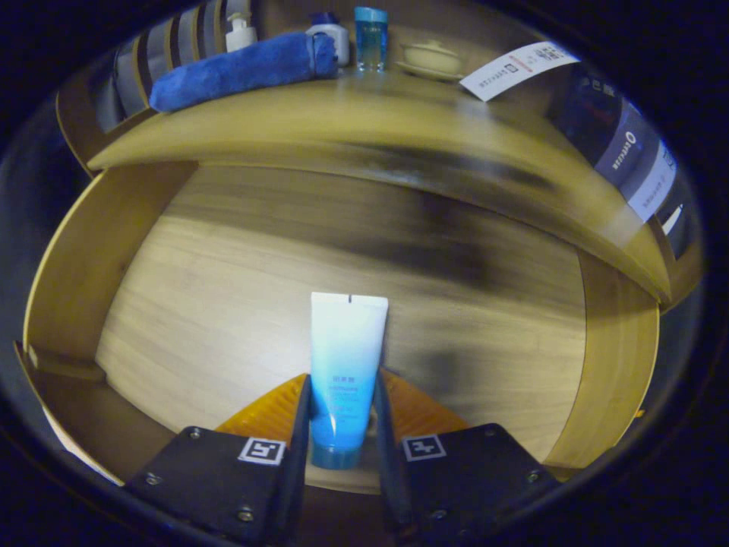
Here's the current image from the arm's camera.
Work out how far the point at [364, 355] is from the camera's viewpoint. Around 0.129 meters.
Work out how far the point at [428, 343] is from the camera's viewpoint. Around 0.167 meters.
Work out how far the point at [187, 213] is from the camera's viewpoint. Around 0.211 meters.
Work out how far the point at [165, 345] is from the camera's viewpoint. Around 0.161 meters.
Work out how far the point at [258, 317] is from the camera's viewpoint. Around 0.173 meters.
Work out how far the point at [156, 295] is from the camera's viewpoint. Around 0.175 meters.
